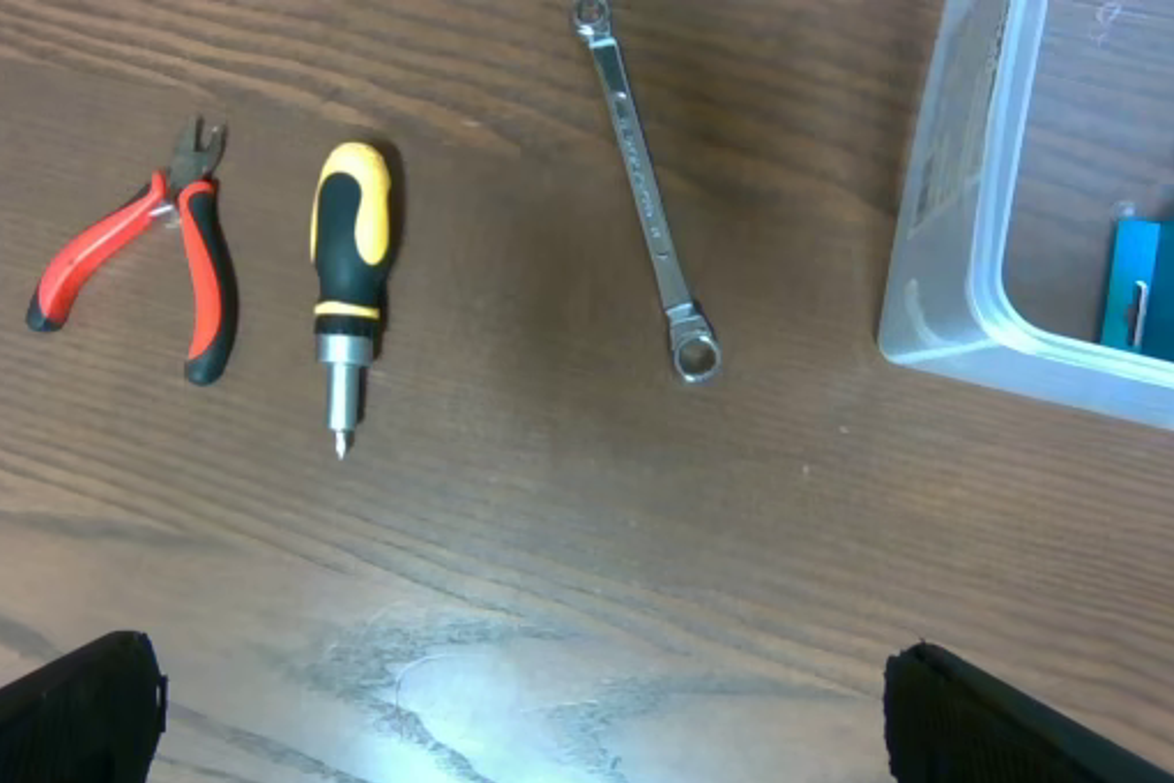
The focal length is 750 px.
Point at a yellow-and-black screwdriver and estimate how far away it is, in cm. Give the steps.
Position in the image: (348, 217)
Endpoints: (352, 143), (352, 445)
Size in the image = 445 - 143 = 302 px
Physical size: about 11.6 cm
Depth = focal length * physical size / size in the image = 750 * 11.6 / 302 = 28.8 cm
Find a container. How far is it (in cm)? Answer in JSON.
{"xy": [1076, 88], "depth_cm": 29.6}
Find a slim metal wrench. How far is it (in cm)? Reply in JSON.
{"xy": [691, 335], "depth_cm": 29.1}
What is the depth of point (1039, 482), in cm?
28.5
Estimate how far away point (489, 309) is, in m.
0.301
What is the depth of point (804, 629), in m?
0.284
